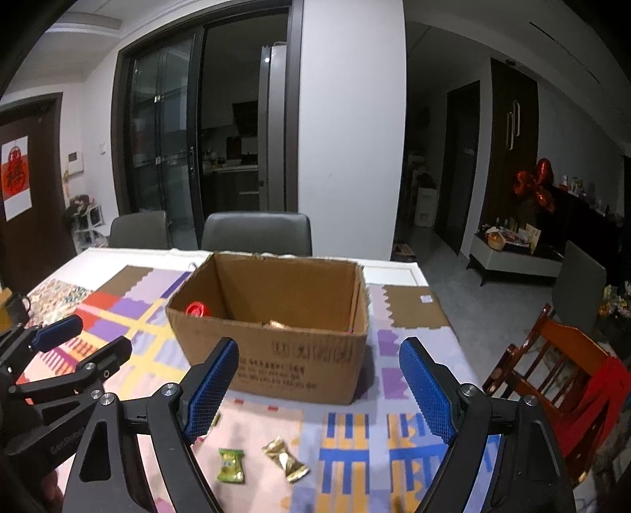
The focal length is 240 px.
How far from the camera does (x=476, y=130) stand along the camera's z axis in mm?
1891

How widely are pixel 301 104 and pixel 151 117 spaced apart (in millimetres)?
1196

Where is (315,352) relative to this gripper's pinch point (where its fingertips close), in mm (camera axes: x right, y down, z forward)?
(-5, 46, 109)

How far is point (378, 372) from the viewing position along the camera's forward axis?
35.2cm

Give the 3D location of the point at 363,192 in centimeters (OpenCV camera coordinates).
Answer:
(25.7, -45.8, 133.6)

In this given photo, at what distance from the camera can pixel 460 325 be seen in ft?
4.953

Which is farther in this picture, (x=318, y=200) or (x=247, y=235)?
(x=318, y=200)

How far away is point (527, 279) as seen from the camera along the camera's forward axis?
77.93 inches

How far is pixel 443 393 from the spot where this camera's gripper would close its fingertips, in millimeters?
73

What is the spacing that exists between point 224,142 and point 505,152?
3.832 m

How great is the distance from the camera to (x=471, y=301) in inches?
69.02

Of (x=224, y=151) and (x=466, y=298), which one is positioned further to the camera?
(x=224, y=151)

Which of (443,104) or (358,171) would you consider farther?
(443,104)

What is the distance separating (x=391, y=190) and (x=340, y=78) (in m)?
0.723

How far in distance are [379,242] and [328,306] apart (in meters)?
1.172

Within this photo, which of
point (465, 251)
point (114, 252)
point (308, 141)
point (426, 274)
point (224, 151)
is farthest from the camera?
point (224, 151)

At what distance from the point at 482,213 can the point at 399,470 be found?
97.78 inches

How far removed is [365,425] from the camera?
10.71 inches

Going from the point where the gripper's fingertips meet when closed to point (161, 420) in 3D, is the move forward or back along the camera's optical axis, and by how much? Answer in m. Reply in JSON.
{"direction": "back", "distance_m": 0.075}

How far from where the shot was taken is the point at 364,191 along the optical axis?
133.3 cm

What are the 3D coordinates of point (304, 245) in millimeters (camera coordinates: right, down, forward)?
(-44, -81, 735)

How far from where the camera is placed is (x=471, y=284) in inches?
78.66

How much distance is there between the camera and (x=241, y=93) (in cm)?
271.2

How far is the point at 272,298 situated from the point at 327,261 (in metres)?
0.113

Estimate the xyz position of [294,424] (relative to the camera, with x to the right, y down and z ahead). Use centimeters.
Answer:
(-3.2, 19.9, 27.2)

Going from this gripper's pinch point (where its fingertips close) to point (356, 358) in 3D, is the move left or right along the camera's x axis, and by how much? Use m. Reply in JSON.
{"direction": "right", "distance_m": 0.038}

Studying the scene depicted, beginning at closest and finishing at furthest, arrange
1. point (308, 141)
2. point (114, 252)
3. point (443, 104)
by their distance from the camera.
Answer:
point (114, 252)
point (308, 141)
point (443, 104)
